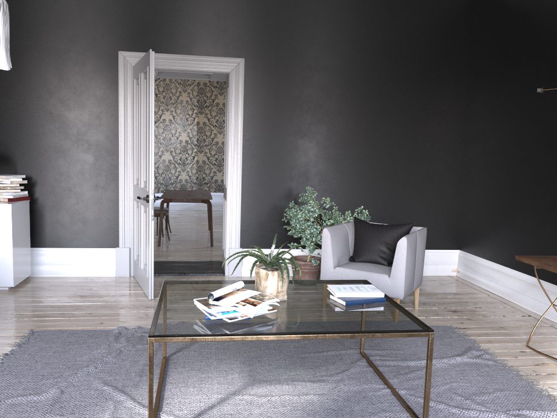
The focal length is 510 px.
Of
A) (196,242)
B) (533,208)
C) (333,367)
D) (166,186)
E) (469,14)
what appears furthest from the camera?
(166,186)

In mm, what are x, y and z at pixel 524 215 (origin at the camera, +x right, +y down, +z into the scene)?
(2513, 72, 5276)

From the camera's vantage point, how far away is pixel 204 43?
581 centimetres

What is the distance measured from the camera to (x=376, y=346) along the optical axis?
394 centimetres

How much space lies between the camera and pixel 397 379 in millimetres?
3360

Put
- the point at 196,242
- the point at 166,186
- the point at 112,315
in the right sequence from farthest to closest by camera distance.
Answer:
the point at 166,186
the point at 196,242
the point at 112,315

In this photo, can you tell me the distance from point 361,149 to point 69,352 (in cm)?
400

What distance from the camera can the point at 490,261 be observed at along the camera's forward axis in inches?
231

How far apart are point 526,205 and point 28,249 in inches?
208

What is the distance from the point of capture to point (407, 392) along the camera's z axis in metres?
3.17

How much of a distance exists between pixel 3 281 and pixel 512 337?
479cm

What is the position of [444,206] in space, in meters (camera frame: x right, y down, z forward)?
(2.08, -0.04, 6.46)

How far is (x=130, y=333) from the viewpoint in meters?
3.99

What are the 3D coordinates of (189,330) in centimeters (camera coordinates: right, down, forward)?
(-44, 60, 252)

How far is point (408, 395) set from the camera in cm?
313

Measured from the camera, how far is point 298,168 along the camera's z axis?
6125 mm

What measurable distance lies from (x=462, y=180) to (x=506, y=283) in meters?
1.49

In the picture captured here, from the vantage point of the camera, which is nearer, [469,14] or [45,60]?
[45,60]

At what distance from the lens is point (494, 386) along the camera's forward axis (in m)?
3.30

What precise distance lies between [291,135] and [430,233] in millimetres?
2154

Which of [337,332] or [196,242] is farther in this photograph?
[196,242]

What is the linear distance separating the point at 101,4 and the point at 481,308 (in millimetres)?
5112

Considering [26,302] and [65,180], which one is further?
[65,180]
